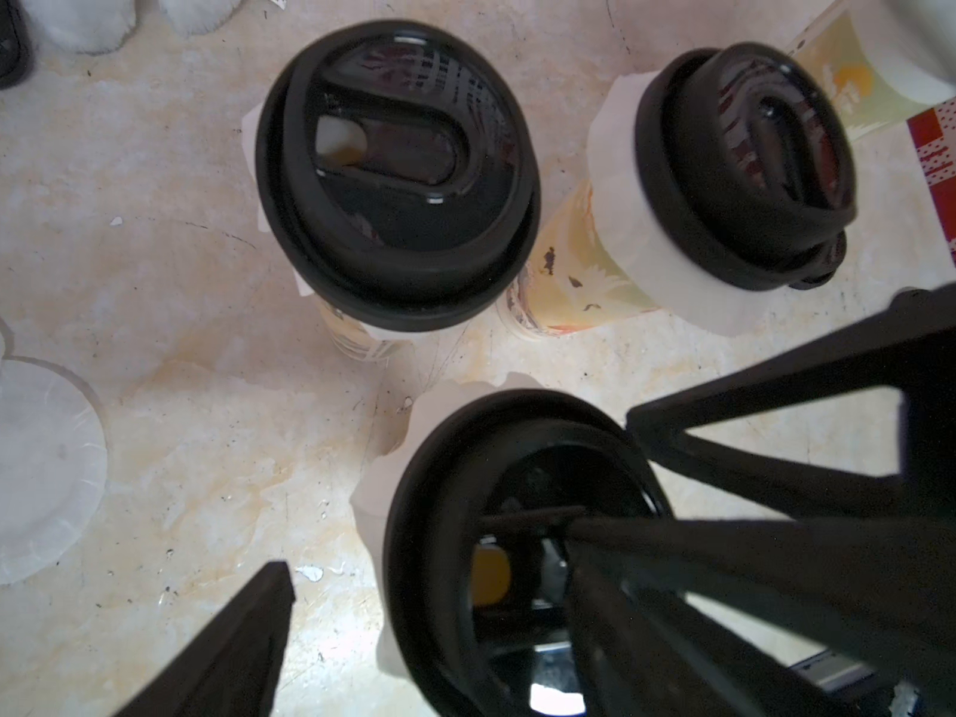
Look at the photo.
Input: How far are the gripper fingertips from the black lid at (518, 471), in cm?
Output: Approximately 3.3cm.
